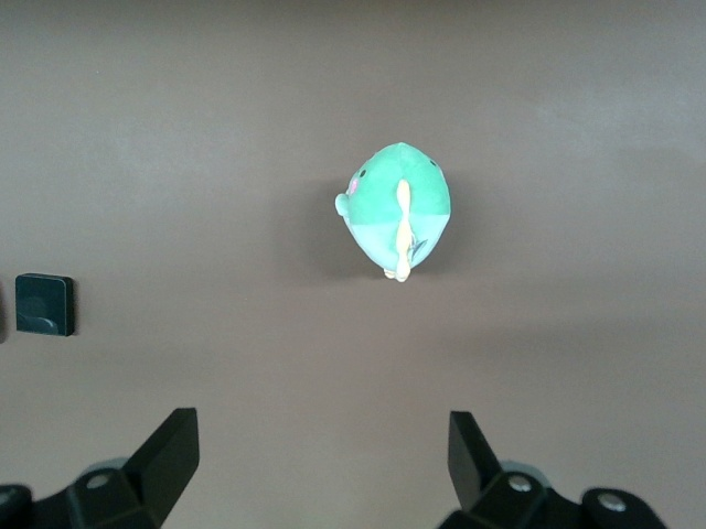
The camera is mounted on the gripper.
How far back from the lens is pixel x=46, y=333? In cm, please. Answer in JSON. Answer: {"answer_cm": 60.0}
How far back from the lens is pixel x=130, y=505? In cm, please. Answer in JSON. Answer: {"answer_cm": 10.2}
How far back from the lens is pixel x=40, y=72? In cm, please. Answer in JSON. Answer: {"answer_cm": 55.7}
